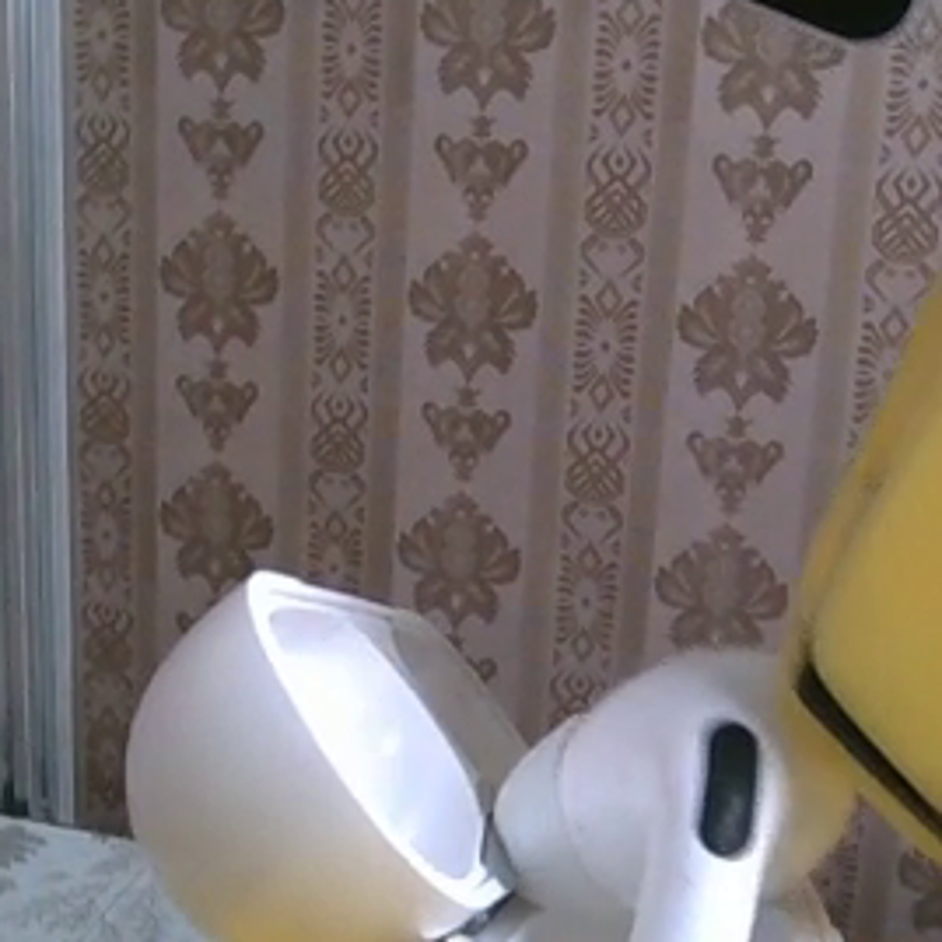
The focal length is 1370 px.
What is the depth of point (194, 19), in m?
0.697
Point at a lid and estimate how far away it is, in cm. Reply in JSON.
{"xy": [320, 758], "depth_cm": 6.2}
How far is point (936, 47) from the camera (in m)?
0.626
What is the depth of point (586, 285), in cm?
68.3
